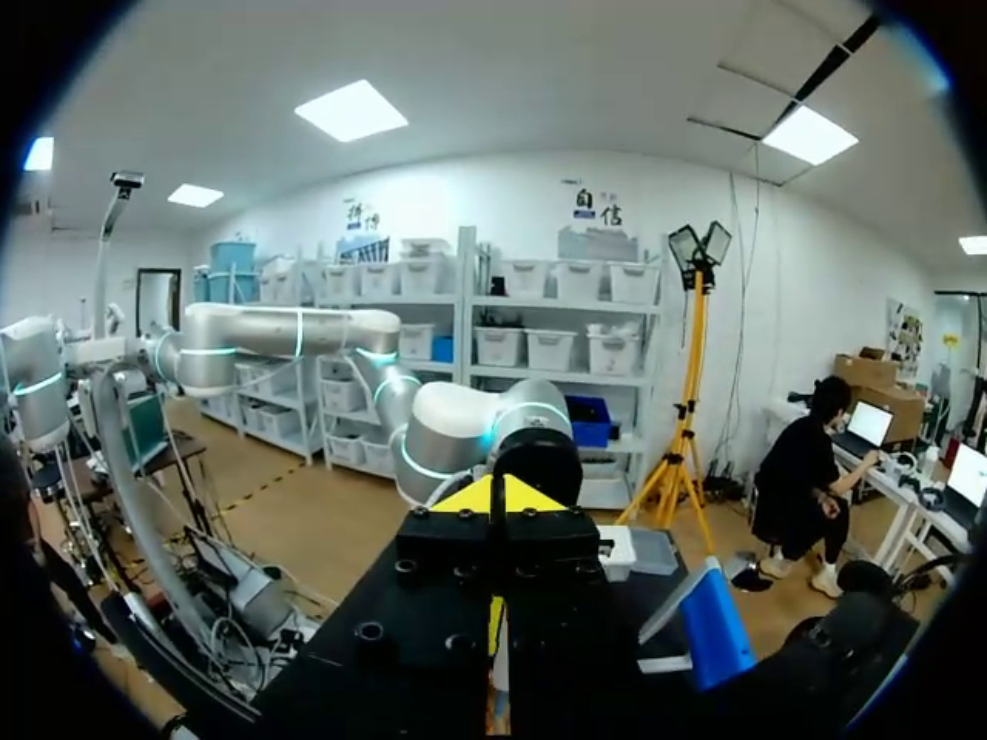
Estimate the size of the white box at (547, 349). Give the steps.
Actual span ≈ 24.9 cm
Endpoints: (528, 348), (571, 351)
Apparent span = √((571 − 528)² + (351 − 348)²) = 43 px
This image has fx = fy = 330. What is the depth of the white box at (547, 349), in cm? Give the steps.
Distance = focal length × actual span ÷ apparent span = 330 × 24.9 ÷ 43 = 191.1 cm
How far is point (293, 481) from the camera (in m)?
2.022
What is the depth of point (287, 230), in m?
2.742
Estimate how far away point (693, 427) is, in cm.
218.9
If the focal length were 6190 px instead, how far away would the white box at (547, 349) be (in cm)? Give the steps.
Distance = focal length × actual span ÷ apparent span = 6190 × 24.9 ÷ 43 = 3584.4 cm
